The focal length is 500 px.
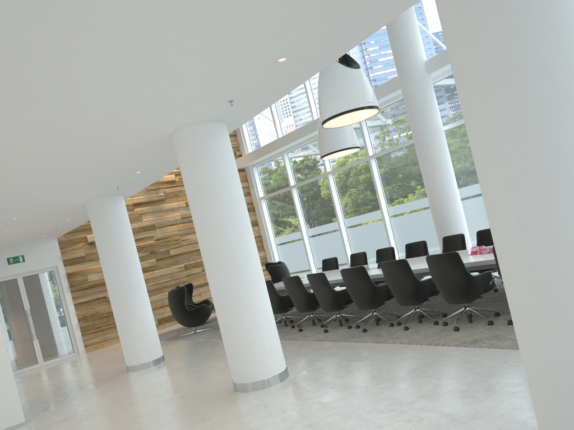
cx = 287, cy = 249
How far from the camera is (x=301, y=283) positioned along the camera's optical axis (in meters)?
8.33

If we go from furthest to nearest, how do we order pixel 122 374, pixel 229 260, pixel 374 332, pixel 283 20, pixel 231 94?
pixel 122 374, pixel 374 332, pixel 229 260, pixel 231 94, pixel 283 20

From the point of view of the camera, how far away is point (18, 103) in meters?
3.89

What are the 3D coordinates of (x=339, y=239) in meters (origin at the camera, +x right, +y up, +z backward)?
(1.51, 0.29, -14.29)

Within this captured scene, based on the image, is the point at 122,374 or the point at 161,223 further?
the point at 161,223

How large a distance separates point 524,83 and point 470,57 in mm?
320

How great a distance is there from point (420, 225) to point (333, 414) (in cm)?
854

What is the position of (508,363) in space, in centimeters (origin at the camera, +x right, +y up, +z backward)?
(200, -103, -449)

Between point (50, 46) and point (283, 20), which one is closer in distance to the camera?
point (50, 46)

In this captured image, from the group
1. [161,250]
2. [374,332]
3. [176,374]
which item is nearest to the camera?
[374,332]

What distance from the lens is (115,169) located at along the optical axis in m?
6.91

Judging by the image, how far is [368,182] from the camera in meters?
13.1

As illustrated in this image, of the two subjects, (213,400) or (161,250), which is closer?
(213,400)

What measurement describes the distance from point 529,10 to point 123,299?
7.70 m

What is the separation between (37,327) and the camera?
41.2 ft

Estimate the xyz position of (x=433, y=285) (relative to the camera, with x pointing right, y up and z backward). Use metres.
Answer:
(1.97, -0.49, -6.68)

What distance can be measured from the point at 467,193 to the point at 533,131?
29.6 ft

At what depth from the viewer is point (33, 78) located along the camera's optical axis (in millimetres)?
3510

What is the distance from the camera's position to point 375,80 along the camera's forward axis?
12.3 m

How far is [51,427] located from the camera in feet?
20.4

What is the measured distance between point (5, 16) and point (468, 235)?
960 cm

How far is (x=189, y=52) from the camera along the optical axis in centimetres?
373

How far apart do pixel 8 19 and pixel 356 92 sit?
494 cm
